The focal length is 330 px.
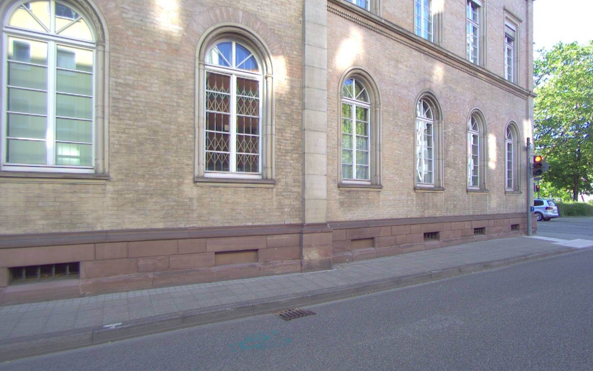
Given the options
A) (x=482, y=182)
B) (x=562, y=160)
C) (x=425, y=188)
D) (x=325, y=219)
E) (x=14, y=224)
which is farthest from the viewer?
(x=562, y=160)

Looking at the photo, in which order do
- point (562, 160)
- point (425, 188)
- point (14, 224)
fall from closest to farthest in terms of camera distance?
point (14, 224), point (425, 188), point (562, 160)

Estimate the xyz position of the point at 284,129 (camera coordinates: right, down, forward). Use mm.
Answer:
(-241, -1087, 6825)

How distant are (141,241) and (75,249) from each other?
0.90 metres

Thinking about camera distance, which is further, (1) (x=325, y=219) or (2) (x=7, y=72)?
(1) (x=325, y=219)

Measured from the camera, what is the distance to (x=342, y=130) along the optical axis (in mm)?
8391

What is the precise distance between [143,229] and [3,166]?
208 centimetres

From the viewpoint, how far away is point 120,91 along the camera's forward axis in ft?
18.2

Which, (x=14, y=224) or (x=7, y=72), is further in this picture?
(x=7, y=72)

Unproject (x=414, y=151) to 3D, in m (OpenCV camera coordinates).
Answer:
(3.69, -1.02, 10.29)

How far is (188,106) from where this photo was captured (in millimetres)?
6029

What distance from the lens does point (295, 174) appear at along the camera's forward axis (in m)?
6.93

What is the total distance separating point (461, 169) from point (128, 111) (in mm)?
10135

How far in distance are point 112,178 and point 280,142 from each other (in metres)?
3.03

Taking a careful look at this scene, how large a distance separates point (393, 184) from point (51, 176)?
751 cm

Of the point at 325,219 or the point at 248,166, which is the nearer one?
the point at 325,219

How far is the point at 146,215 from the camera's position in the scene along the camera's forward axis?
5.65 metres

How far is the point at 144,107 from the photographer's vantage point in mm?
5683

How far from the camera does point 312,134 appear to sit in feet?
22.9

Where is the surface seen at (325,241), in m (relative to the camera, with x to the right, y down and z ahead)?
(0.61, 1.13, 6.97)

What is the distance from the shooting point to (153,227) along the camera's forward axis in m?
5.69

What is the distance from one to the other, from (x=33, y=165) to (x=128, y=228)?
1599 mm

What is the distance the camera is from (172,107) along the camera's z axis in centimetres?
586
